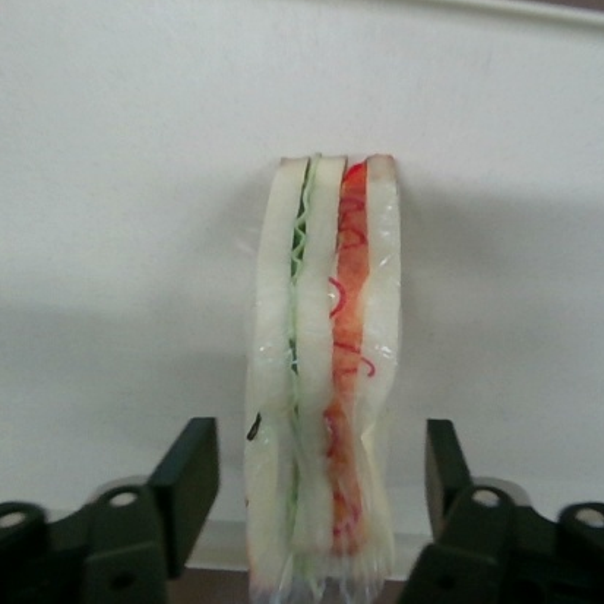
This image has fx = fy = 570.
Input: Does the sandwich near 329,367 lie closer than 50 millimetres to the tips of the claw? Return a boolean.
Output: true
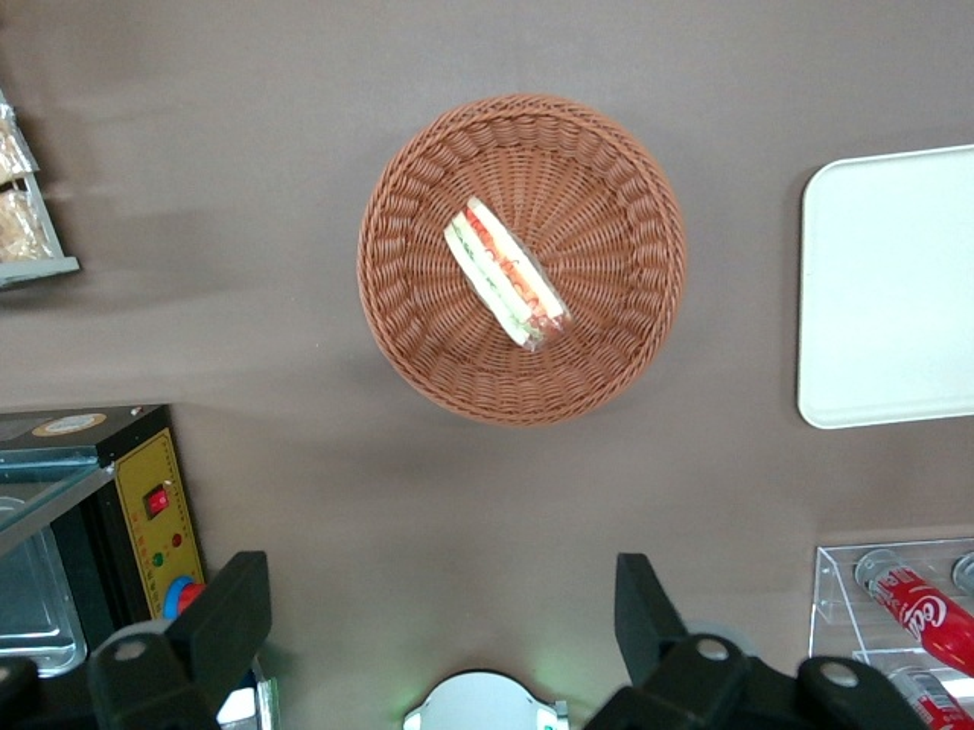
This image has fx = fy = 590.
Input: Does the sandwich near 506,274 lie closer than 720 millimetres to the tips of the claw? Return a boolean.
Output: true
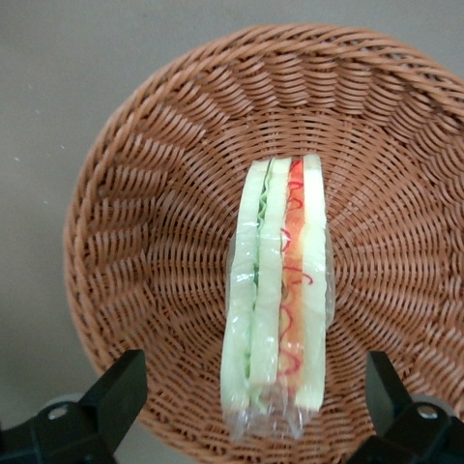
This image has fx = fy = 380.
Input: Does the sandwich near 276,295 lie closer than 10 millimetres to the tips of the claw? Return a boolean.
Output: false
